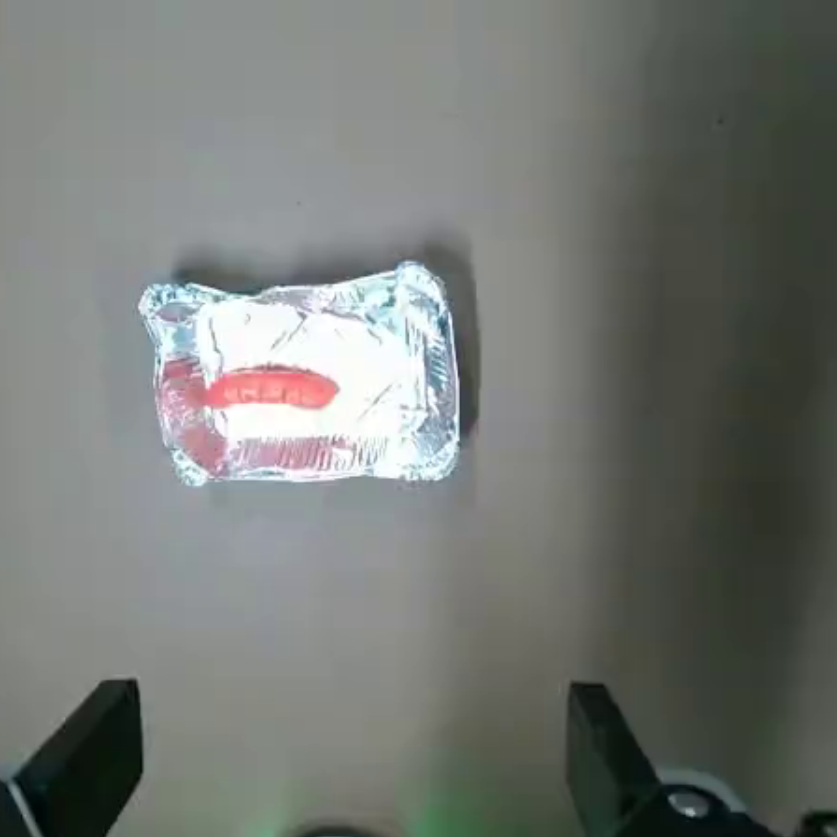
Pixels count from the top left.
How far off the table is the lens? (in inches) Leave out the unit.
22.0
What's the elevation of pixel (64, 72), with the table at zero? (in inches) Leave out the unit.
0.0
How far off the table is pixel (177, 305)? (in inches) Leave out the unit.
1.7
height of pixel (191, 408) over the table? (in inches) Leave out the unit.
1.1
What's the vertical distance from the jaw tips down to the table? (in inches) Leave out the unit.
16.8
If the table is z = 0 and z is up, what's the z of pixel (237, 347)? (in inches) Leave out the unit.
0.6
